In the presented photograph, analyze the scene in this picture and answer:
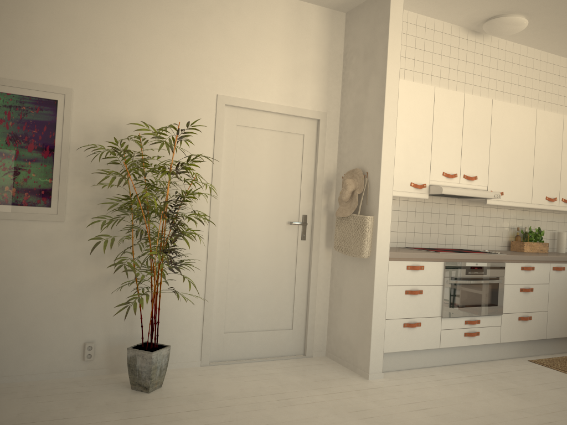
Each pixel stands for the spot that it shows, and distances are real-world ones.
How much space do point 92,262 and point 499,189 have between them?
3528 millimetres

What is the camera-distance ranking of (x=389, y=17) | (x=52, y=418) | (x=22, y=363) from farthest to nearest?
(x=389, y=17)
(x=22, y=363)
(x=52, y=418)

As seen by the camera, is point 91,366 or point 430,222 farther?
point 430,222

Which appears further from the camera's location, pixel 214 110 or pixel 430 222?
pixel 430 222

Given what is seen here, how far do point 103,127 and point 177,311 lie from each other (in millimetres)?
1399

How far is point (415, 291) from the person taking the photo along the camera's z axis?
379 centimetres

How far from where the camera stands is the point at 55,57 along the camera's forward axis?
3191mm

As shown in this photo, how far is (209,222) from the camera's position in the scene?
144 inches

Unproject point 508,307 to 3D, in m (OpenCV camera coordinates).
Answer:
(1.95, 0.86, 4.27)

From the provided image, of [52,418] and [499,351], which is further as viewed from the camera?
[499,351]

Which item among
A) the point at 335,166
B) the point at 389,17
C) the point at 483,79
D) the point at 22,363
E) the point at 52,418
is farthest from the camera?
the point at 483,79

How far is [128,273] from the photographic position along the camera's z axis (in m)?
3.42

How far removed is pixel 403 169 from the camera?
4.03 metres

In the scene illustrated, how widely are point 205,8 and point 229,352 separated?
260cm

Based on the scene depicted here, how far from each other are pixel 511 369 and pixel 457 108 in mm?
2246

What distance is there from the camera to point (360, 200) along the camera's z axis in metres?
3.80

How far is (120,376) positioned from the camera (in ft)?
11.0

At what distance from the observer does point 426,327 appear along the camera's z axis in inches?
153

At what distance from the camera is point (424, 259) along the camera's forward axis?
3.87 metres

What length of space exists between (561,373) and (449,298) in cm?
113

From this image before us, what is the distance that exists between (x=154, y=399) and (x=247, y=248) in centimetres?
131

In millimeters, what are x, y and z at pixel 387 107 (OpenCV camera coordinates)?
(768, -745, 3611)

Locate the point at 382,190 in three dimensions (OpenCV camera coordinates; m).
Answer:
(0.72, -0.14, 3.60)
